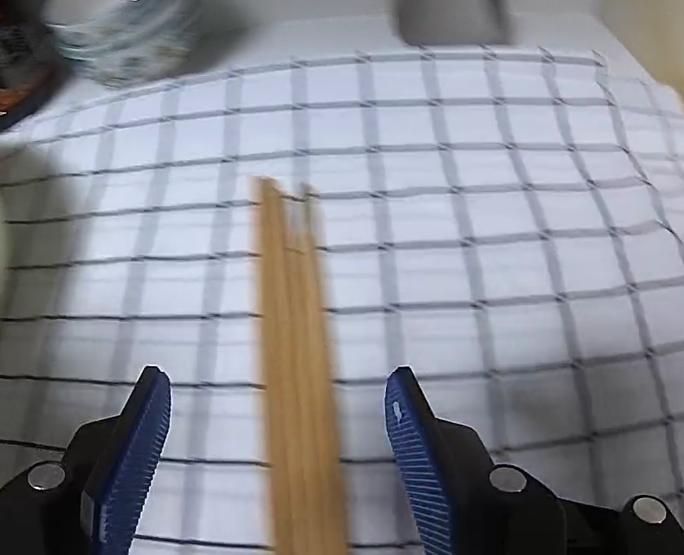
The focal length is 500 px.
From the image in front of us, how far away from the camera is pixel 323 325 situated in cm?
25.1

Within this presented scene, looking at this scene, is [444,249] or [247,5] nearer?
[444,249]

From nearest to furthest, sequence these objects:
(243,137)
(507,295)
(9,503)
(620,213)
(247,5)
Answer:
(9,503) → (507,295) → (620,213) → (243,137) → (247,5)

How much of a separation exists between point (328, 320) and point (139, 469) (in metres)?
0.172

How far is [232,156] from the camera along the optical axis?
32.2 centimetres

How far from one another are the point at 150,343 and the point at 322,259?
10.4cm

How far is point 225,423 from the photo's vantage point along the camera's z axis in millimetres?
225

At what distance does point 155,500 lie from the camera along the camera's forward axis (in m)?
0.204

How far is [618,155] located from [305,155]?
0.732ft

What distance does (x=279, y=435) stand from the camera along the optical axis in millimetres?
219

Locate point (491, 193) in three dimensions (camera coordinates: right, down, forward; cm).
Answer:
(9.3, -5.1, 29.6)

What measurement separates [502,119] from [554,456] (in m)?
0.226

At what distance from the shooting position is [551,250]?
0.271m

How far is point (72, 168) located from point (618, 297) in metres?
0.370

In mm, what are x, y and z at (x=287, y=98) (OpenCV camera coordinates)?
(-36, -125, 335)

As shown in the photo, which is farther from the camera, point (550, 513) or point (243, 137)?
point (243, 137)

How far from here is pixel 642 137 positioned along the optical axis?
31.8cm

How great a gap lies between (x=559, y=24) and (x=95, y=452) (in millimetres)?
521

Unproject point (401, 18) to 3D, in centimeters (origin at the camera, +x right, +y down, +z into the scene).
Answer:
(5.0, -19.8, 34.9)

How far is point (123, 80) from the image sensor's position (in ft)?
1.126

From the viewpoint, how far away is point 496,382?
0.234 metres

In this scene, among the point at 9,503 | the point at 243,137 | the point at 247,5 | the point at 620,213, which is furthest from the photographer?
the point at 247,5
